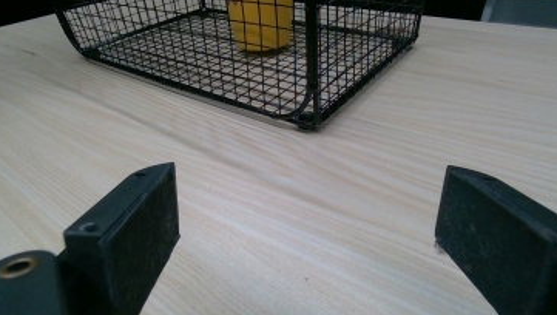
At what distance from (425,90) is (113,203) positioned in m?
0.27

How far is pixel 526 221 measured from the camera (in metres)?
0.07

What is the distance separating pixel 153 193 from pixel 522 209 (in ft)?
0.26

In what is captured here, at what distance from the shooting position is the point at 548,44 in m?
0.34

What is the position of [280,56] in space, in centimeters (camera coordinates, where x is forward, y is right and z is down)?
(35.0, 0.1, -10.6)

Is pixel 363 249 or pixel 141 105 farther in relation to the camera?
pixel 141 105

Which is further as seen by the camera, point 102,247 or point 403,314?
point 403,314

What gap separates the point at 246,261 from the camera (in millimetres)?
157

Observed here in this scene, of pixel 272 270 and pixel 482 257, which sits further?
pixel 272 270

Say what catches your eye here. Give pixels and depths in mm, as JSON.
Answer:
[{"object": "basket", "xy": [310, 64], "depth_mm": 207}]

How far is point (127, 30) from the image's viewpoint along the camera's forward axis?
0.42 metres

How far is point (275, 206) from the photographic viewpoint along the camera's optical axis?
184 millimetres

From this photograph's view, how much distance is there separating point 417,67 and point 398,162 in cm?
15.0

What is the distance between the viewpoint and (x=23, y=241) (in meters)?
0.17

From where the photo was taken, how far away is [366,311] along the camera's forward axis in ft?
0.44

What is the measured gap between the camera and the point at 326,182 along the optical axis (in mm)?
196

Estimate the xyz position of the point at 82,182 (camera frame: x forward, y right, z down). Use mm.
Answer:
(208, -123, 16)

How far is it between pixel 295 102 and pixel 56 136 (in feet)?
0.61
